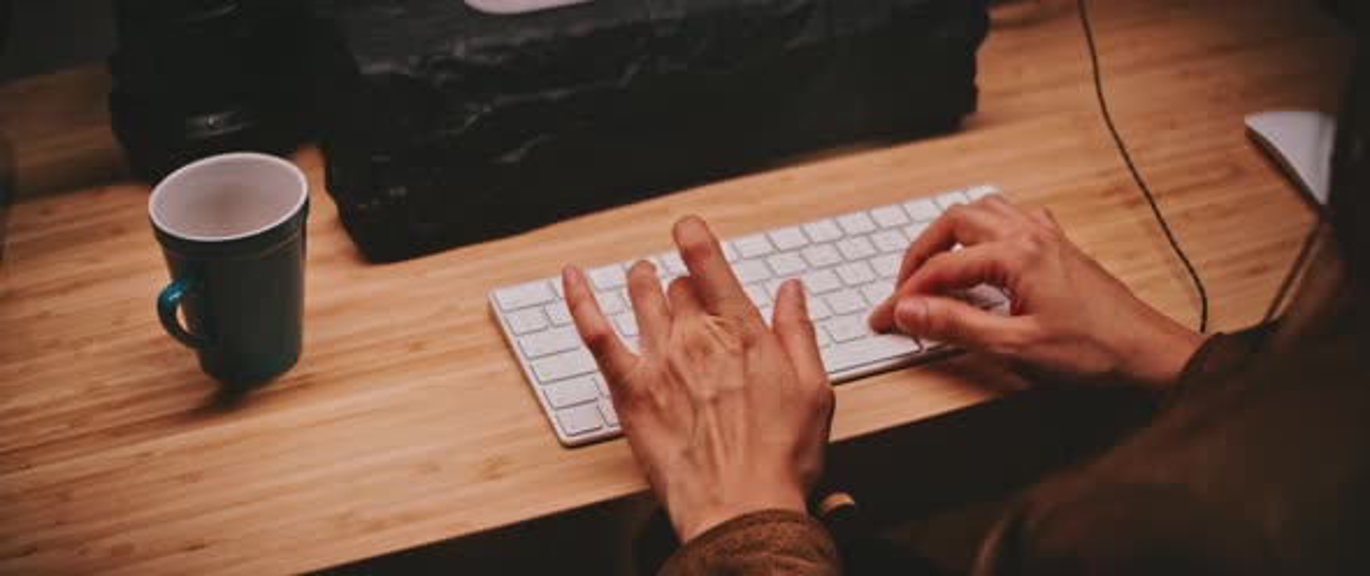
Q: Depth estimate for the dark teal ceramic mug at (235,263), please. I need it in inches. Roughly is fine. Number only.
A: 37
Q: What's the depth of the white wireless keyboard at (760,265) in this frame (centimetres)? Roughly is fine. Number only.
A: 105
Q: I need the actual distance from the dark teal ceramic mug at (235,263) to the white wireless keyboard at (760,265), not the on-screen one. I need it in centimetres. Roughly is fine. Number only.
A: 28
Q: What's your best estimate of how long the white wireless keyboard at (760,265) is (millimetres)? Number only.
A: 258
